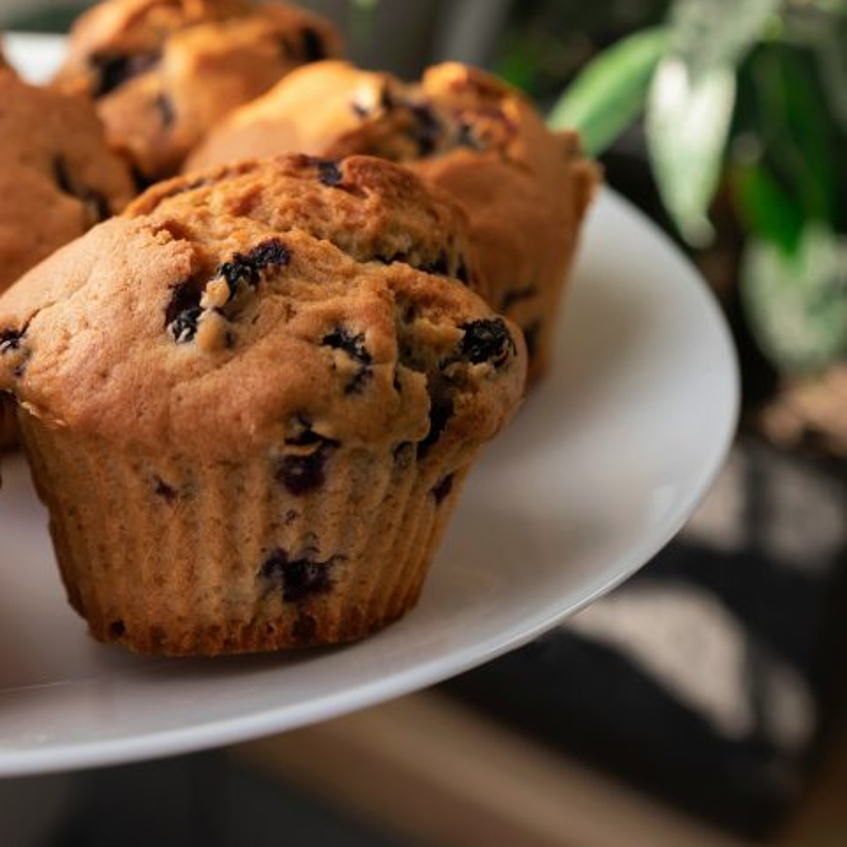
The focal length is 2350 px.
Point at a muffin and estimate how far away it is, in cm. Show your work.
Position in the image: (251, 410)
Opposite edges: (60, 569), (457, 240)
Apparent size = √((457 − 60)² + (569 − 240)²) = 516 px
Real size ≈ 7.2 cm
Depth = focal length × real size / apparent size = 2350 × 7.2 / 516 = 32.8 cm
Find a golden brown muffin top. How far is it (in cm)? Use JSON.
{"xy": [251, 339], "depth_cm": 32.1}
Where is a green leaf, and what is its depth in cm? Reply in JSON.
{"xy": [706, 80], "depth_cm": 51.0}
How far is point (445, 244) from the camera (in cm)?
34.8
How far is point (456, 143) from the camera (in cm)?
39.6
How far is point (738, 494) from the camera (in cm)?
60.7
